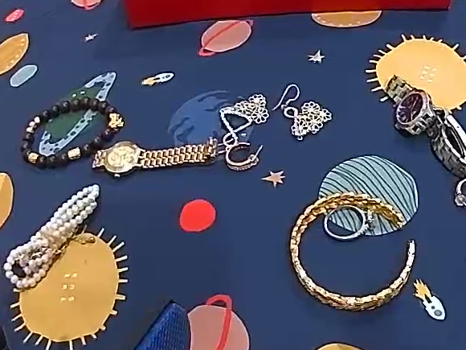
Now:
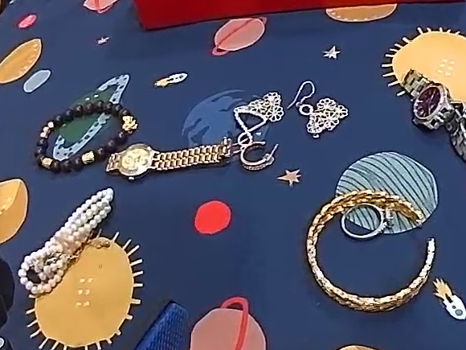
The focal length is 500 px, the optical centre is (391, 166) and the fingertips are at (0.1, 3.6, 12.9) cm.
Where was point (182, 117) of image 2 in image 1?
[169, 116]
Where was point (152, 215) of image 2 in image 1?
[137, 212]
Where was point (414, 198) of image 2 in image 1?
[395, 201]
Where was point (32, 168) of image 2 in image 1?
[18, 163]
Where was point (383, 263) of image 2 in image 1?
[365, 264]
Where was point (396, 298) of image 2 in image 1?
[377, 298]
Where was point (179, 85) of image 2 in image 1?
[165, 84]
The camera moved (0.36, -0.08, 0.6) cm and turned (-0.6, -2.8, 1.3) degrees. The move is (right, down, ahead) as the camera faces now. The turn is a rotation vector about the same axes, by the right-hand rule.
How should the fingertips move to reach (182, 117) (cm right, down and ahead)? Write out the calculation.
Same point in image 1: (169, 116)
Lens distortion: too large to triangulate
Depth by eye ~ 27.6 cm
Right of the camera ~ -12.3 cm
Down from the camera ~ -2.9 cm
Offset = (right, down, depth) - fingertips = (-12.3, -2.9, 27.6) - (0.1, 3.6, 12.9) = (-12.4, -6.5, 14.7) cm
Would the fingertips close on that exact spot? no
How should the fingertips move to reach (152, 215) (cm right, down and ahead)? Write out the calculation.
Same point in image 1: (137, 212)
Lens distortion: too large to triangulate
Depth by eye ~ 23.5 cm
Right of the camera ~ -12.3 cm
Down from the camera ~ 2.5 cm
Offset = (right, down, depth) - fingertips = (-12.3, 2.5, 23.5) - (0.1, 3.6, 12.9) = (-12.4, -1.1, 10.6) cm
Would the fingertips close on that exact spot? no
